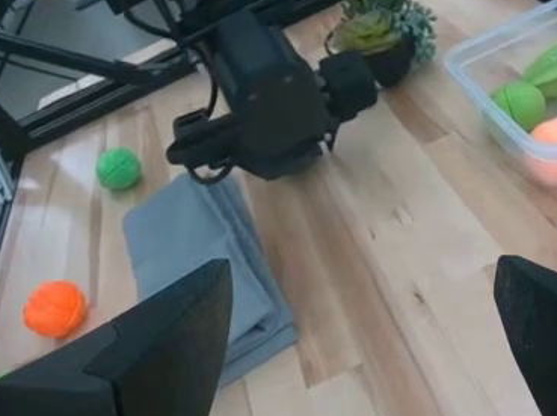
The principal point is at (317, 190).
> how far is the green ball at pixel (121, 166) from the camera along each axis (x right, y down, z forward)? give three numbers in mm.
(-234, -28, 578)
